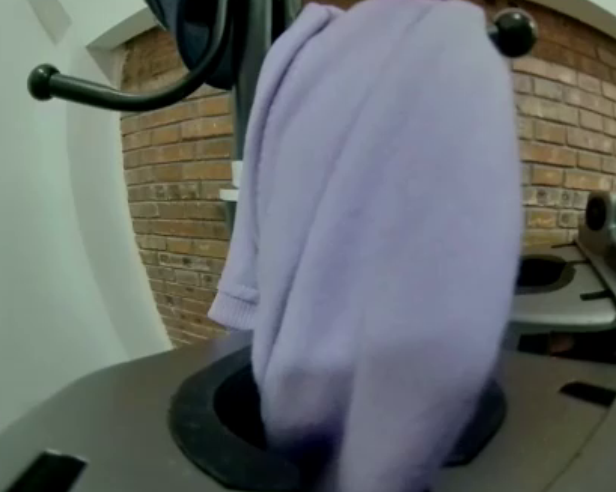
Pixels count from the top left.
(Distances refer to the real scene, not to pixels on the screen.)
1. Now find how far the spot at (152,169) is from the spot at (234,77).
~69.6cm.
2. Need depth of the spot at (240,71) from the camera.
~10.8cm.
3. I'm trying to figure out if the spot at (234,77) or the spot at (152,169) is closer to the camera. Which?
The spot at (234,77).
4. Who's farther from the camera here, the spot at (137,145) or the spot at (521,145)?
The spot at (137,145).
5. Length of the straight line joining the spot at (155,128) and the spot at (521,145)?
~101.9cm.
